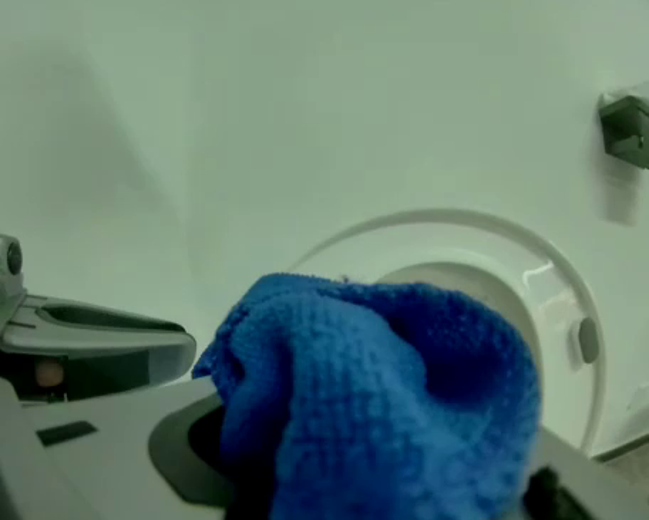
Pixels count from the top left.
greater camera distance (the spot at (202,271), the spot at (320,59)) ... The spot at (202,271)
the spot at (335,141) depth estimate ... 39.5cm
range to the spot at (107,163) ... 27.9cm
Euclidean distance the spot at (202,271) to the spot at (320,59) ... 60.0cm
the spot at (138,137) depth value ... 32.7cm
